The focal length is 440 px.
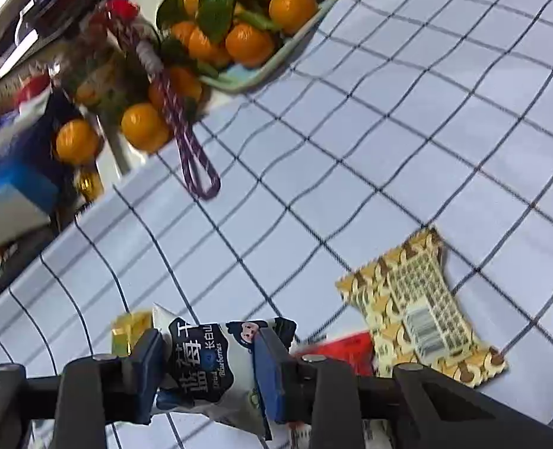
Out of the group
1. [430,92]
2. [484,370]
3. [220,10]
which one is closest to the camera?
[484,370]

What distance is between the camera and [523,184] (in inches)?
7.11

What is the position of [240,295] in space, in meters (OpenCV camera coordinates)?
(-0.019, 0.038, 0.234)

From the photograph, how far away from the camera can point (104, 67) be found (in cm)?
35.4

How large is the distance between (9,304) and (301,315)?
0.239 metres

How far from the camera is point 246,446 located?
184 millimetres

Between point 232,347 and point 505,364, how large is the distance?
10.1cm

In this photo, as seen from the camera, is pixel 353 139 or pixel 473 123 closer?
pixel 473 123

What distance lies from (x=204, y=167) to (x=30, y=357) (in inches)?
7.92

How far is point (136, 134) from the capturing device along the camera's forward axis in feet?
1.100

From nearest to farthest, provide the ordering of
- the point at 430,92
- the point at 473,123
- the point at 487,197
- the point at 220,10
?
the point at 487,197, the point at 473,123, the point at 430,92, the point at 220,10

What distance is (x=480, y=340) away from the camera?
15.3 cm

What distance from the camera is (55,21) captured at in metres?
0.364

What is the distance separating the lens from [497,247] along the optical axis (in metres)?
0.174

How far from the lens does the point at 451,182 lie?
0.202m

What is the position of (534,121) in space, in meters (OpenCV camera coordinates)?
(0.132, -0.051, 0.192)

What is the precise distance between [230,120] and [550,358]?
25.6cm

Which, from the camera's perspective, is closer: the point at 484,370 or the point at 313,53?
the point at 484,370

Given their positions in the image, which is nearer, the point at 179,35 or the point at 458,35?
the point at 458,35

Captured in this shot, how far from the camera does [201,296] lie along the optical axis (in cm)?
24.8

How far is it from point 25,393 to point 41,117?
371 mm

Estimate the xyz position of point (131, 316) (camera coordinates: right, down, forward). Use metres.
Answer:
(-0.086, 0.056, 0.253)

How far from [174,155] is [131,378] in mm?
242
